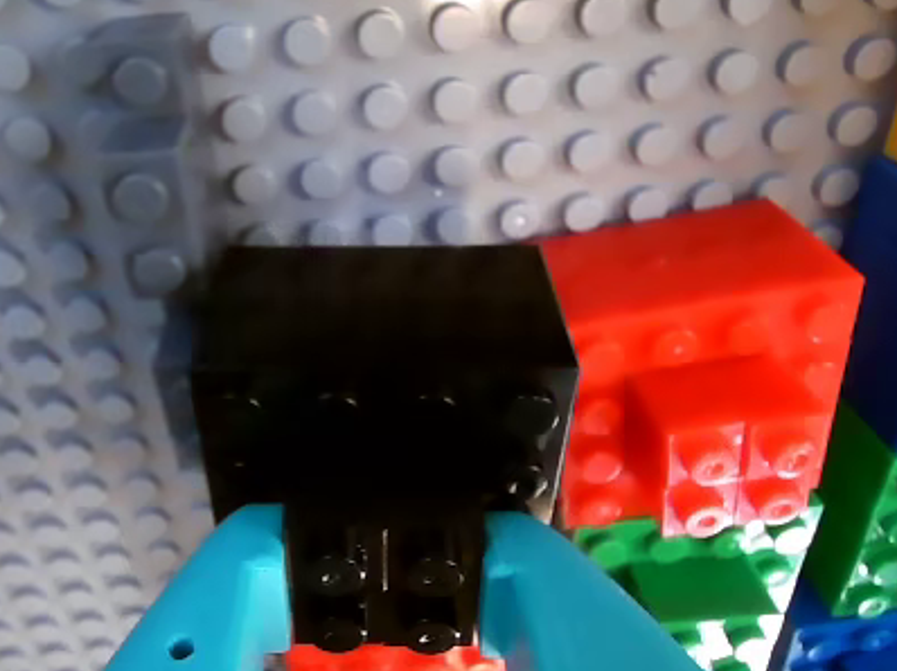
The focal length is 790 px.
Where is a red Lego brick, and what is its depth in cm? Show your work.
Position in the image: (688, 291)
Endpoints: (698, 214), (719, 528)
Size in the image = sqrt((719 - 698)^2 + (528 - 214)^2) = 315 px
Physical size ≈ 3.5 cm
Depth = focal length * physical size / size in the image = 790 * 3.5 / 315 = 8.8 cm
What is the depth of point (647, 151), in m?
0.088
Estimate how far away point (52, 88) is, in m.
0.080
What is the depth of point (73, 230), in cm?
8.9
